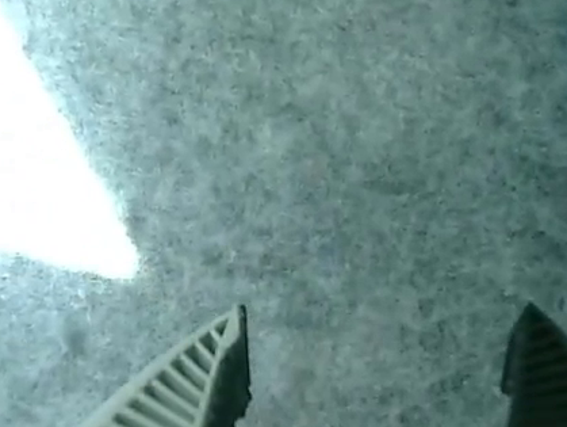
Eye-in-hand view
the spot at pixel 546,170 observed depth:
156 millimeters.
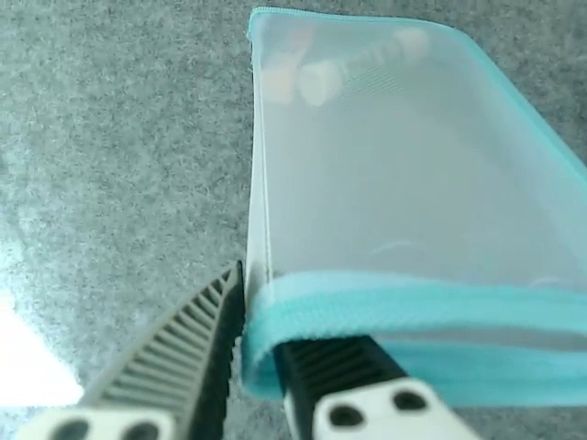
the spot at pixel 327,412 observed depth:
72 millimeters.
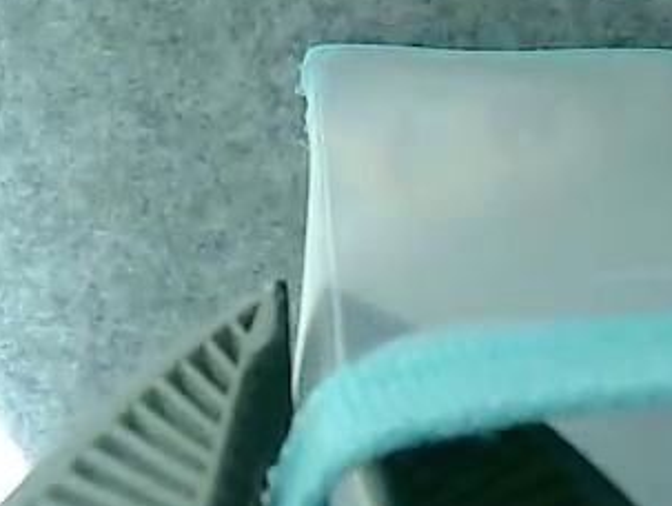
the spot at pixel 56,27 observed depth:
278 millimeters.
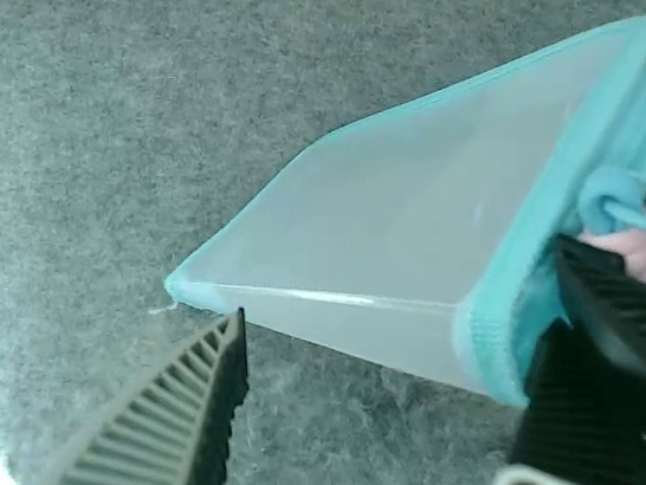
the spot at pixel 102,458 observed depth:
83 millimeters.
